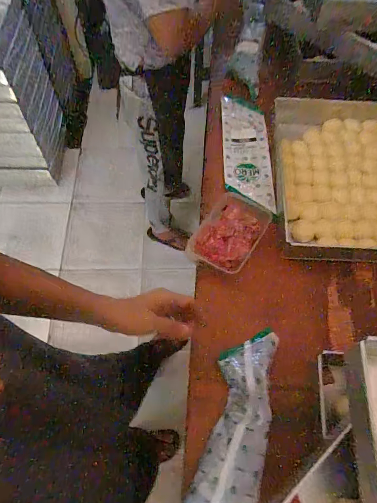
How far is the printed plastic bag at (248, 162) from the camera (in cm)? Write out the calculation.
Endpoints: (223, 96), (274, 214)
Physical size ≈ 31.3 cm
Size in the image = √((274 − 223)² + (214 − 96)²) = 129 px
Focal length ≈ 320 px
Depth = focal length × physical size ÷ size in the image = 320 × 31.3 ÷ 129 = 77.6 cm
